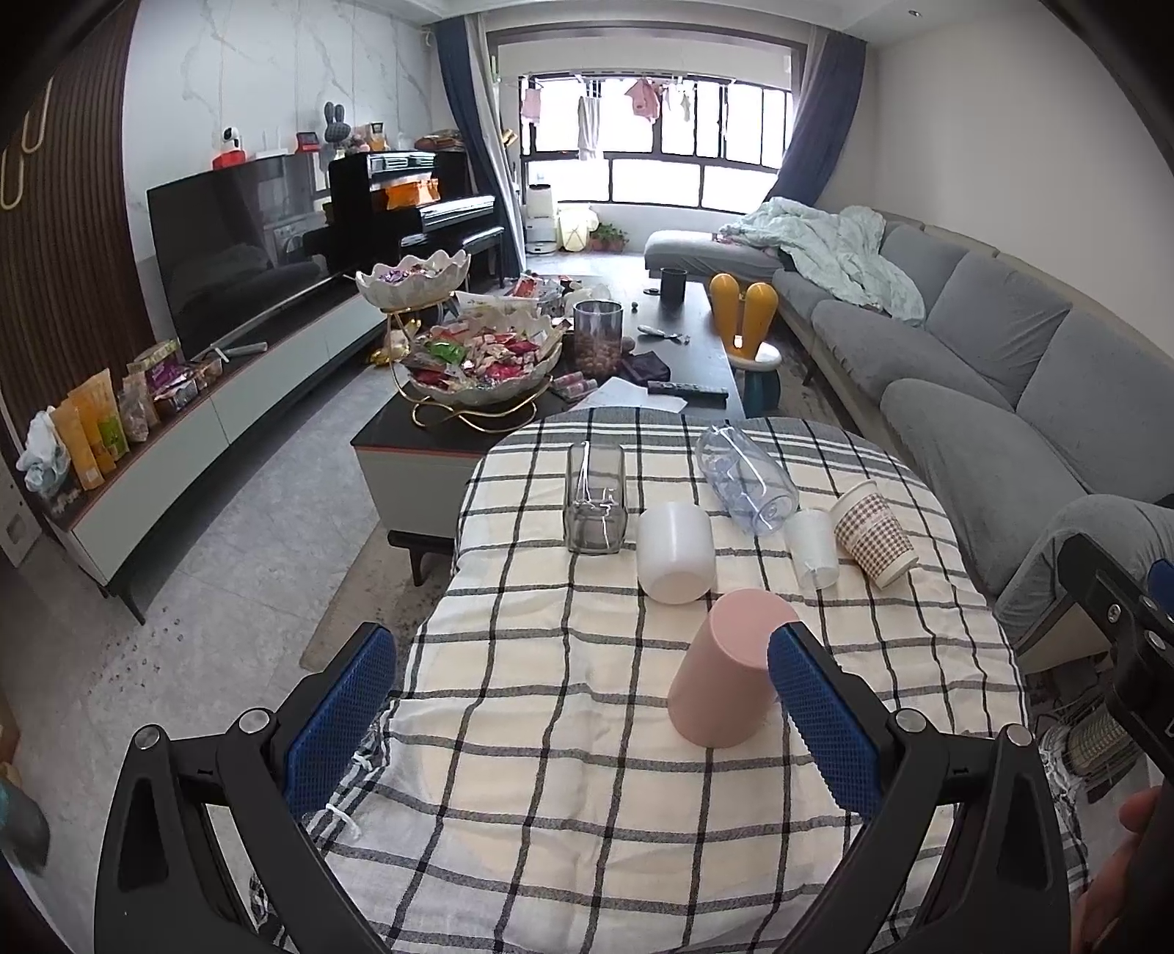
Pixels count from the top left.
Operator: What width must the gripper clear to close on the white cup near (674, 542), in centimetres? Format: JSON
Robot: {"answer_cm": 6.4}
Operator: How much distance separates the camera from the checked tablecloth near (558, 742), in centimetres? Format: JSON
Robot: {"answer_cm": 28.0}
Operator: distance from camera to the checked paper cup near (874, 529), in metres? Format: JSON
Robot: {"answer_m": 0.362}
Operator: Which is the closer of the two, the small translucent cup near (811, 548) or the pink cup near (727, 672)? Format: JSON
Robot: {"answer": "pink cup"}
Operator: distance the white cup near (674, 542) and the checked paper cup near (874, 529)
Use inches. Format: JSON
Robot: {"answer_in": 8.0}
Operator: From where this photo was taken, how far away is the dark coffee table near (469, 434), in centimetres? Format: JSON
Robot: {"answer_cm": 73.6}
